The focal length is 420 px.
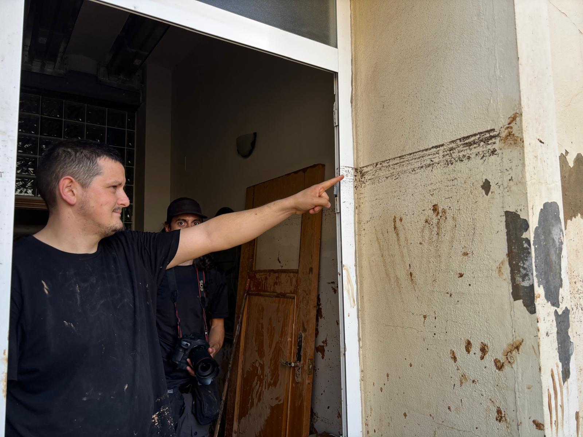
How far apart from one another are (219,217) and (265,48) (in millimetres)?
700

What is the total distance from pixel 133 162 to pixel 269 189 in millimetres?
2769

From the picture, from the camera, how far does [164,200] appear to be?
5.04 meters

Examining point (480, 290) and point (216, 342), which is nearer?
point (480, 290)

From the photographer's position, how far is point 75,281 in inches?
51.6

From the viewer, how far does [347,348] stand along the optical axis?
1.83 metres

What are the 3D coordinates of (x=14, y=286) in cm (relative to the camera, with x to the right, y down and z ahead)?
(-78, 19, 119)

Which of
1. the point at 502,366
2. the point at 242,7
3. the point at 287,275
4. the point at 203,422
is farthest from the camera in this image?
the point at 287,275

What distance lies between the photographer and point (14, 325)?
117cm

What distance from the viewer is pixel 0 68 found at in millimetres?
1121

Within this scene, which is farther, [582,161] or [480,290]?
[582,161]

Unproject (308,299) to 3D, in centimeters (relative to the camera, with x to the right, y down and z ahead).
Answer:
(11, 50, 262)

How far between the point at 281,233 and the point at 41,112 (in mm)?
3349

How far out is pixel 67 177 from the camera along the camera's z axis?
4.44 ft

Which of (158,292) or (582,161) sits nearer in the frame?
(582,161)

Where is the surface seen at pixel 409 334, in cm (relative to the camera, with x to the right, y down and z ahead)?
(47, 47, 170)

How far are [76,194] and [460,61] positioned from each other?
142 cm

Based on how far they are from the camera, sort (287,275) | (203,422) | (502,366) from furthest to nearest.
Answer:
(287,275), (203,422), (502,366)

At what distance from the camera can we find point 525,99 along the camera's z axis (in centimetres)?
137

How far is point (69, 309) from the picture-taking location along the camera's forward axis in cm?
127

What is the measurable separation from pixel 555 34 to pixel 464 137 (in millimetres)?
799

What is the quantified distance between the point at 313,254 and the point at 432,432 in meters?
1.27

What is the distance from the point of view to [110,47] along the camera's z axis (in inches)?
182
